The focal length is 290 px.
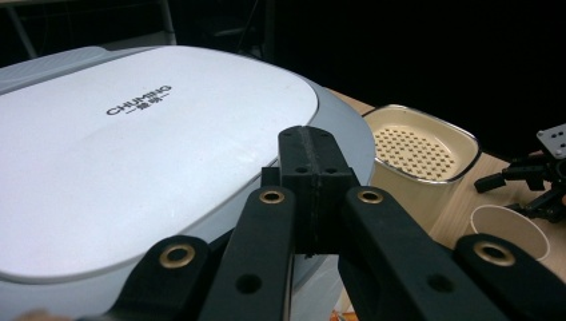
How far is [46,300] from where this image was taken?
7.8 cm

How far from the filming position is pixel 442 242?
0.391 m

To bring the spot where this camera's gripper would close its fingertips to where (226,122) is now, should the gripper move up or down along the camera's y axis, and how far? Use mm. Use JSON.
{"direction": "up", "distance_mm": 21}

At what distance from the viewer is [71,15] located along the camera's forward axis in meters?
1.604

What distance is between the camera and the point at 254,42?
2.053 metres

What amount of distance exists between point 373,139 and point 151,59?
154mm

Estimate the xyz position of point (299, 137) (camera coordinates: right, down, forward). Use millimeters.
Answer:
(6, -9, 109)

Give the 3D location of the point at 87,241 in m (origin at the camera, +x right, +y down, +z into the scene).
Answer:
(-0.062, 0.025, 0.091)

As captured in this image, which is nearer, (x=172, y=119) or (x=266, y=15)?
(x=172, y=119)

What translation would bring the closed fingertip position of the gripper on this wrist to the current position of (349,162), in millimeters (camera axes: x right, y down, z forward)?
(17, -1, 5)

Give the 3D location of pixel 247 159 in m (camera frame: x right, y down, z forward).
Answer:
(-0.013, 0.000, 0.109)

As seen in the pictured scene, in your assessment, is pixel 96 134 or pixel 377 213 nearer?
pixel 377 213

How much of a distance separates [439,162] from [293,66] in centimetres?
126.9

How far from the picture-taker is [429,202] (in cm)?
32.4

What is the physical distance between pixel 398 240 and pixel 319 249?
0.105 feet

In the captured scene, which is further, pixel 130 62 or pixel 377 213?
pixel 130 62

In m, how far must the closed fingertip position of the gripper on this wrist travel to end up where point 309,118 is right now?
0.044

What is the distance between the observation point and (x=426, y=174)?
1.114ft

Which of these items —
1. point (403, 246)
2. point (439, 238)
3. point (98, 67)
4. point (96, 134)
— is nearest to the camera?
point (403, 246)

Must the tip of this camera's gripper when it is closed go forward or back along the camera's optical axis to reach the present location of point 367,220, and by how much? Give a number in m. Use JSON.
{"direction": "back", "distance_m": 0.043}

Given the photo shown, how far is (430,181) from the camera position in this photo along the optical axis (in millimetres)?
298

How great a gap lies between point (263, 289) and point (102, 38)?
2.166m

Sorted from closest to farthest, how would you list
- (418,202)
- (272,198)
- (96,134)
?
(272,198)
(96,134)
(418,202)

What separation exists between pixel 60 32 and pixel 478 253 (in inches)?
84.87

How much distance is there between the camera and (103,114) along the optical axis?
0.469 ft

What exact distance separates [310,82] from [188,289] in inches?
5.91

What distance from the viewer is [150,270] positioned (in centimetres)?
5.6
